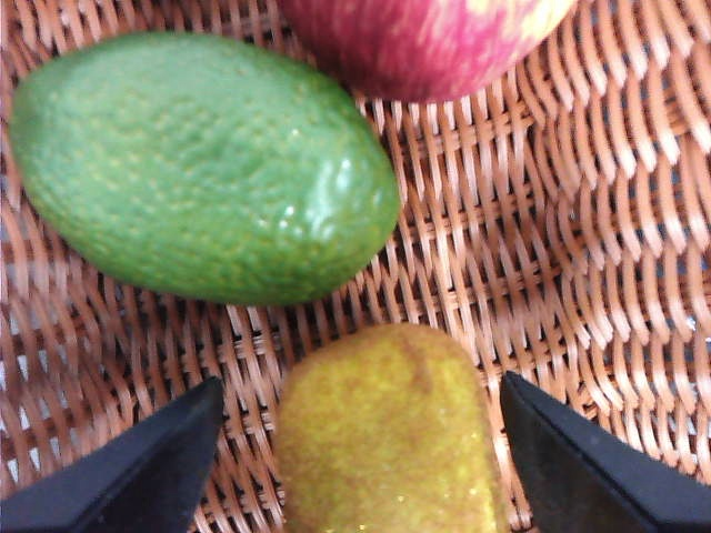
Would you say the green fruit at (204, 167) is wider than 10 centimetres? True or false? False
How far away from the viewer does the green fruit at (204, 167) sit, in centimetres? 9.4 centimetres
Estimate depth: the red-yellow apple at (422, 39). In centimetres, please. 9.5 centimetres
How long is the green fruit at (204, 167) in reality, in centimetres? 8.2 centimetres
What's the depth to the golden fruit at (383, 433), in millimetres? 103 millimetres
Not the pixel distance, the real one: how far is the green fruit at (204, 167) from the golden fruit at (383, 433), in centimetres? 6.3 centimetres
